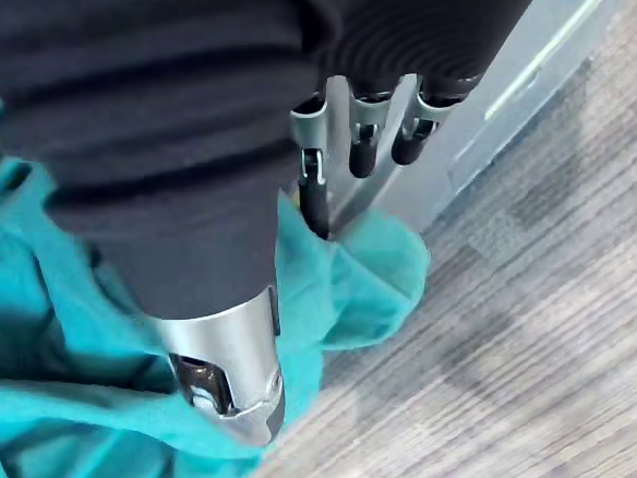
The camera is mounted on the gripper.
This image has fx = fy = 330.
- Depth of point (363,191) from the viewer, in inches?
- Point (363,191) sits about 6.6in away.
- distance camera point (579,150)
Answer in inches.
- Roughly 12.2in.
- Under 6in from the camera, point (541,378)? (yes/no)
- No
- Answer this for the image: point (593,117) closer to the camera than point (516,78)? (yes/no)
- No
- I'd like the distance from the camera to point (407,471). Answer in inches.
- Approximately 14.3in.
